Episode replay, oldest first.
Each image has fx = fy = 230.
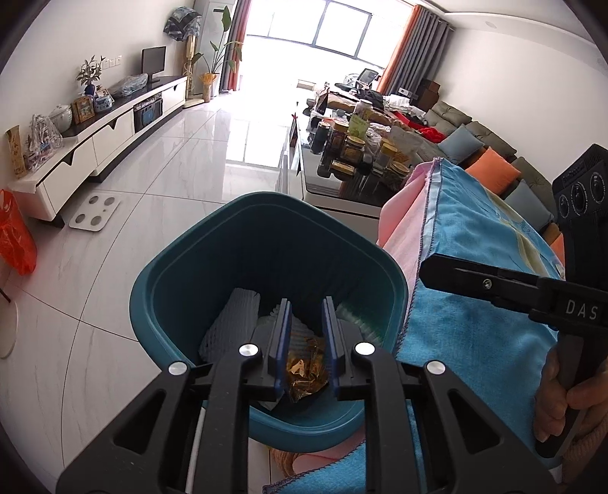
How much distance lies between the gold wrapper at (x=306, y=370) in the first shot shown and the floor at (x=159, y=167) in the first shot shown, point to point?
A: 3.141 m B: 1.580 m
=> B
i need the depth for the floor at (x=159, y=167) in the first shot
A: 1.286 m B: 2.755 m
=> A
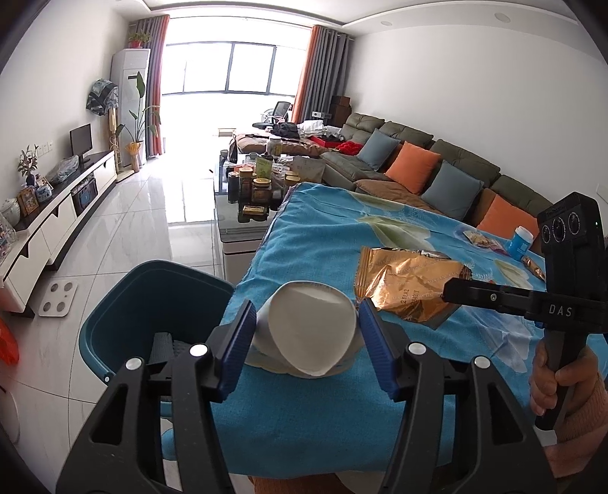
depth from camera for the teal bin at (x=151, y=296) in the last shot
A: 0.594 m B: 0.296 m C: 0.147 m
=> B
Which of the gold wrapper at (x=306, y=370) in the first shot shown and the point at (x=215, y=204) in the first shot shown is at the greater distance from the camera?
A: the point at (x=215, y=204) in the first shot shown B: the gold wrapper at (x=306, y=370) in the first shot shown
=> A
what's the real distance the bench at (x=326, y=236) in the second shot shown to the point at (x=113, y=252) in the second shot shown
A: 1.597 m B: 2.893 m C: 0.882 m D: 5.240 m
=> A
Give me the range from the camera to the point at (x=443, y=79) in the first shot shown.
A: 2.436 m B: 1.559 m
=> A
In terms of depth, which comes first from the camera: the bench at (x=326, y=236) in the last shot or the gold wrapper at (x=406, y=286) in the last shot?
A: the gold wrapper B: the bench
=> A
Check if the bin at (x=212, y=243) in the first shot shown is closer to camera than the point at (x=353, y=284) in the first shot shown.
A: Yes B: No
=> A
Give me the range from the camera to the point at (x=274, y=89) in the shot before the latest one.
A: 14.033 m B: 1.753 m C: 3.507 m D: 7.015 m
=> C
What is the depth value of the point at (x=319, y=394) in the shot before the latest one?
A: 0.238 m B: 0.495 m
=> A
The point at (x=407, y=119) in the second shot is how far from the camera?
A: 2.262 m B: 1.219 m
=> A
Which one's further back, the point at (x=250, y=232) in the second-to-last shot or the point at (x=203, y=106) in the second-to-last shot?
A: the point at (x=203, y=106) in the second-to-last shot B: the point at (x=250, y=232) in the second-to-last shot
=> A
